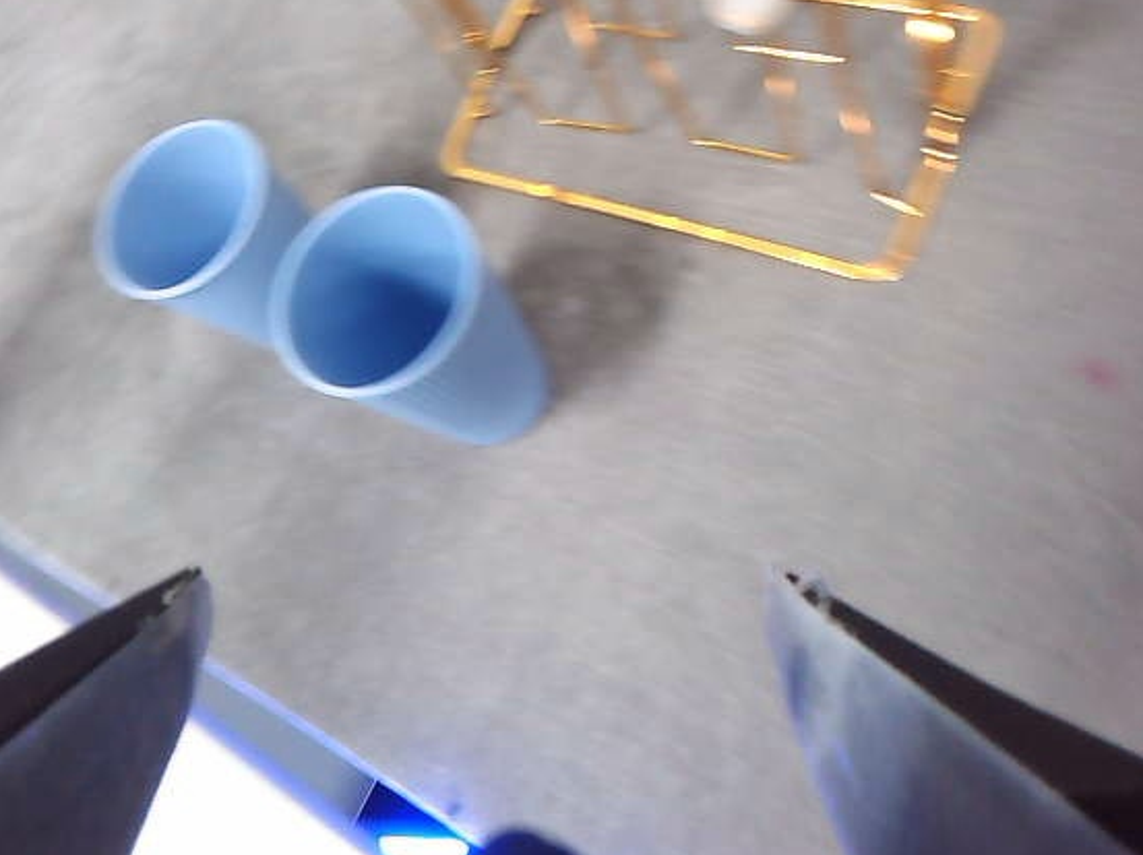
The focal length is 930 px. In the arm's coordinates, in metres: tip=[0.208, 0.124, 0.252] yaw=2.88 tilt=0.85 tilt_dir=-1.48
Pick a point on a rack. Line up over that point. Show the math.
Rack: at (697, 230)
Going straight down, the gripper lands at: (743, 737)
Gap right in the image ≈ 0.003 m
Gap up in the image ≈ 0.210 m
Image right, in the arm's axes = (cos(yaw), sin(yaw)) = (cos(2.88), sin(2.88)) = (-0.966, 0.259)
Image up, in the arm's axes = (-sin(yaw), cos(yaw)) = (-0.259, -0.966)
Move = gap right × image right + gap up × image up = 0.003 × (-0.966, 0.259) + 0.210 × (-0.259, -0.966) = (-0.057, -0.202) m
Target = tip + move = (0.208, 0.124) + (-0.057, -0.202) = (0.151, -0.078) m
Distance to move = √((-0.057)² + (-0.202)²) = 0.210 m
Lined up before the move (within 0.02 m)? 0.210 ≥ 0.02, so no
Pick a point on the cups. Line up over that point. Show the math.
Cups: at (178, 213)
Going straight down, the gripper lands at: (743, 737)
Gap right in the image ≈ -0.223 m
Gap up in the image ≈ 0.228 m
Image right, in the arm's axes = (cos(yaw), sin(yaw)) = (cos(2.88), sin(2.88)) = (-0.966, 0.259)
Image up, in the arm's axes = (-sin(yaw), cos(yaw)) = (-0.259, -0.966)
Move = gap right × image right + gap up × image up = -0.223 × (-0.966, 0.259) + 0.228 × (-0.259, -0.966) = (0.156, -0.278) m
Target = tip + move = (0.208, 0.124) + (0.156, -0.278) = (0.364, -0.154) m
Distance to move = √(0.156² + (-0.278)²) = 0.319 m
Lined up before the move (within 0.02 m)? 0.319 ≥ 0.02, so no
